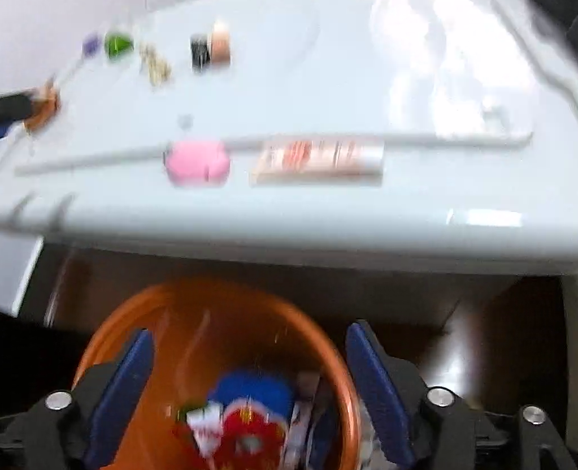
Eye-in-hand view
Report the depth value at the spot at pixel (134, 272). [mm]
about 664 mm
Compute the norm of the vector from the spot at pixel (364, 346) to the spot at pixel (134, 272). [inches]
about 25.9 in
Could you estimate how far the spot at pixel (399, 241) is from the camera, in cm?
about 16.8 cm
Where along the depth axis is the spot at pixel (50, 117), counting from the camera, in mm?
about 339 mm
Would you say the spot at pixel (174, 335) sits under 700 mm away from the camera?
yes
